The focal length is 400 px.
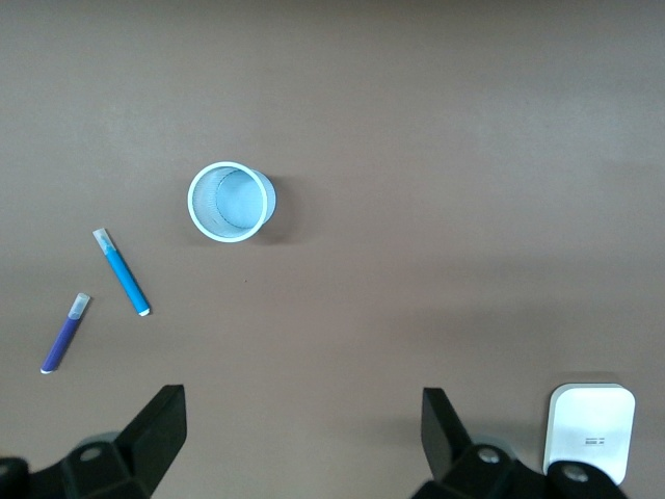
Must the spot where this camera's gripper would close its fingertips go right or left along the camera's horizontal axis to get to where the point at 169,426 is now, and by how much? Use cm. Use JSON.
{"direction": "left", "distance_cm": 4.5}

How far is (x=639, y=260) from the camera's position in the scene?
1.862 ft

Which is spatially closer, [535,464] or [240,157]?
[240,157]

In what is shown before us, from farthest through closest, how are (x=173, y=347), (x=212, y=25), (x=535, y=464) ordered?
(x=535, y=464) → (x=173, y=347) → (x=212, y=25)

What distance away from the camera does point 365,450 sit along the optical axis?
61.0 centimetres

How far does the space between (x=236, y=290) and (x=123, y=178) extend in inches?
8.45

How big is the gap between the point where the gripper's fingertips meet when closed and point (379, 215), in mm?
409

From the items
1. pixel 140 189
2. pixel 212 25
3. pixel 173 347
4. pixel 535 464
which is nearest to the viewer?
pixel 212 25

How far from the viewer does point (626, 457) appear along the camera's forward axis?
1.977 feet

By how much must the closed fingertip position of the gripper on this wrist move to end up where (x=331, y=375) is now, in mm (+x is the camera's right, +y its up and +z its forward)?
(6, -123, 426)

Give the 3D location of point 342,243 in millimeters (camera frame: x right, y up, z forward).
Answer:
(10, 10, 558)

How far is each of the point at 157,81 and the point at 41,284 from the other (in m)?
0.327

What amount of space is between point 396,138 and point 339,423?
421mm

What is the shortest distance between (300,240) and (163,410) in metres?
0.432

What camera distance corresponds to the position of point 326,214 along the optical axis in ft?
1.807

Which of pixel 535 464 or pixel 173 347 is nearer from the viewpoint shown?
pixel 173 347

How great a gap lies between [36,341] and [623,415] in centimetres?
86.7

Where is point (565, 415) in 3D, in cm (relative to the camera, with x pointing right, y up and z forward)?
(34.2, -24.3, 59.1)

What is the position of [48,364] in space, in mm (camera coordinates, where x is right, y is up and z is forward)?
(-410, -162, 569)

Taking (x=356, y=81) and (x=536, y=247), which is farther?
(x=536, y=247)

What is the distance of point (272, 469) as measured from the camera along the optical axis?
2.011ft

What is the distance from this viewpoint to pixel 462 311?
57.6 cm

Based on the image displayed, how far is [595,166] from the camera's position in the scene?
21.47 inches

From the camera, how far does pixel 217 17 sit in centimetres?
50.8

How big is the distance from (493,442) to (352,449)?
0.215m

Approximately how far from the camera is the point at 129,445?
113mm

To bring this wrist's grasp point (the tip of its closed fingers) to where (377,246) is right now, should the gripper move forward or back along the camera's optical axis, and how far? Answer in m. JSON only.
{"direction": "forward", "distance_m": 0.395}
